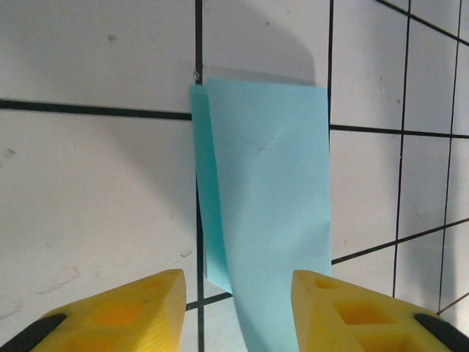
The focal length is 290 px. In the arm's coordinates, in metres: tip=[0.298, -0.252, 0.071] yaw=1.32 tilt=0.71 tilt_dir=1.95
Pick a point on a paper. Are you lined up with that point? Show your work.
Paper: pixel (271, 130)
Spot straight below the gripper: (166, 238)
Error right in the image: about 0.066 m
Error up in the image: about 0.057 m
Image right, in the arm's axes = (cos(yaw), sin(yaw)) = (cos(1.32), sin(1.32)) = (0.248, 0.969)
Image up, in the arm's axes = (-sin(yaw), cos(yaw)) = (-0.969, 0.248)
Move = error right * image right + error up * image up = 0.066 * (0.248, 0.969) + 0.057 * (-0.969, 0.248) = (-0.039, 0.078) m
Target = tip + move = (0.298, -0.252) + (-0.039, 0.078) = (0.259, -0.174) m
Distance to move = sqrt((-0.039)^2 + 0.078^2) = 0.087 m
Lined up (within 0.02 m)? 0.087 >= 0.02, so no
